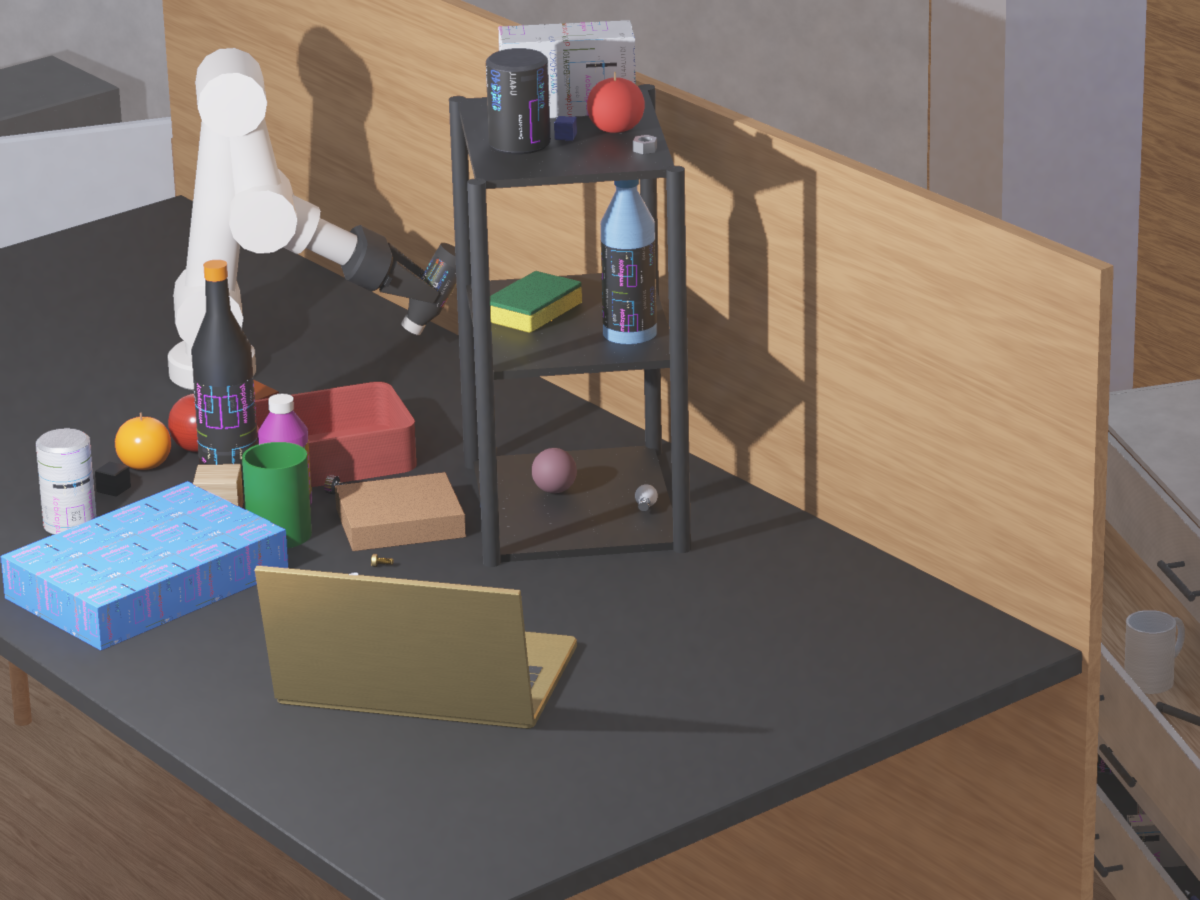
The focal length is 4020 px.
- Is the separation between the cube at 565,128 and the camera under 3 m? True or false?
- false
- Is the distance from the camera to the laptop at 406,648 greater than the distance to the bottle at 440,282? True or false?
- false
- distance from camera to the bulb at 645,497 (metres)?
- 5.00 m
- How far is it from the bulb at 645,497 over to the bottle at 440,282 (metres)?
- 0.56 m
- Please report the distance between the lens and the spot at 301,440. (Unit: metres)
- 5.02 m
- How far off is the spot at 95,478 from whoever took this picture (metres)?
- 5.11 m
